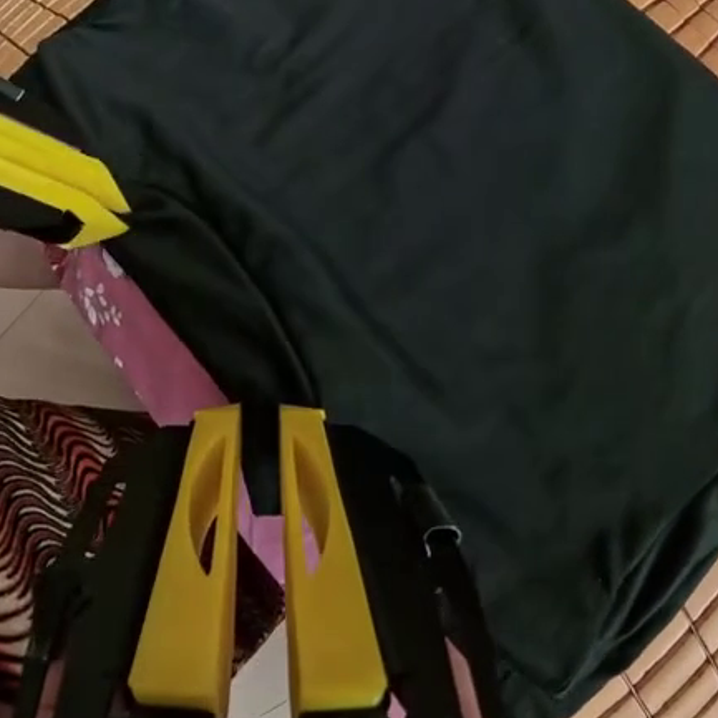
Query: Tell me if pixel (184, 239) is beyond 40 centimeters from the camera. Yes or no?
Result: no
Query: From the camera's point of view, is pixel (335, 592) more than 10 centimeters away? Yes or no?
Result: no
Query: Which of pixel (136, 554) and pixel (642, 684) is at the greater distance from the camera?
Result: pixel (642, 684)
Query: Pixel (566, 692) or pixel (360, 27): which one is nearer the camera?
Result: pixel (566, 692)
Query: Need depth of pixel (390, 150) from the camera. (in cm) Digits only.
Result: 21.6
